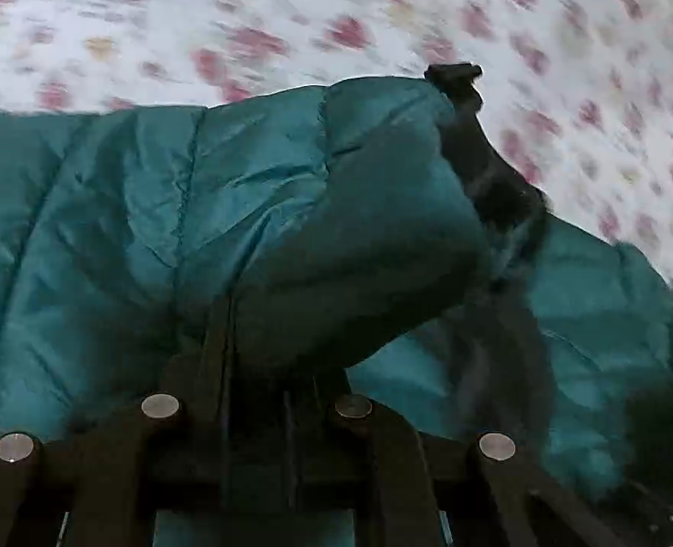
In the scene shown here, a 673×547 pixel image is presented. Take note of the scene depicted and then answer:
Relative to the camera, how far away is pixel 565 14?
35.5 cm

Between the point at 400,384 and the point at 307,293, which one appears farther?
the point at 400,384

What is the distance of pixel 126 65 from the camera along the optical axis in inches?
12.61

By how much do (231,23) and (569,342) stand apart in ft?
1.163

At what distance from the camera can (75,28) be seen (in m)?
0.309

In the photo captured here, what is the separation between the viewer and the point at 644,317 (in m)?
0.338

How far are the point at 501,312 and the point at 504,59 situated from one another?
0.704 ft

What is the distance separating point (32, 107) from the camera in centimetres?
30.9

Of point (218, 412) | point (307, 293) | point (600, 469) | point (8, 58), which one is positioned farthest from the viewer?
point (8, 58)

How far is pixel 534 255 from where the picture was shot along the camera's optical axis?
0.346 metres

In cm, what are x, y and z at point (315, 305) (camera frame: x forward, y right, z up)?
(9.9, -0.4, -0.7)

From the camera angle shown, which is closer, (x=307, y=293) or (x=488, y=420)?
(x=307, y=293)

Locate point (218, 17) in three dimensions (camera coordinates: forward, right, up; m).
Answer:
(0.318, -0.087, 0.199)

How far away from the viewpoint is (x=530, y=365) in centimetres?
30.3

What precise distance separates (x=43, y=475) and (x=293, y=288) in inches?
2.50

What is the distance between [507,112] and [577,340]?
0.651 feet

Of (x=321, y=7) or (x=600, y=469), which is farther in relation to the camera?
(x=321, y=7)

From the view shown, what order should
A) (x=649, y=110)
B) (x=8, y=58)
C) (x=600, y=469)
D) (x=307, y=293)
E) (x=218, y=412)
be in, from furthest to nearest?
(x=649, y=110), (x=8, y=58), (x=600, y=469), (x=307, y=293), (x=218, y=412)

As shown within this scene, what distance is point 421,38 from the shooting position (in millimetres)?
346

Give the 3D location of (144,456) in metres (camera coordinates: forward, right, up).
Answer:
(0.067, -0.029, -0.030)

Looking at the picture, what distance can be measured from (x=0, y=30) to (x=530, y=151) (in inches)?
19.26

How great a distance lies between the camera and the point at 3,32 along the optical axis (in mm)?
293
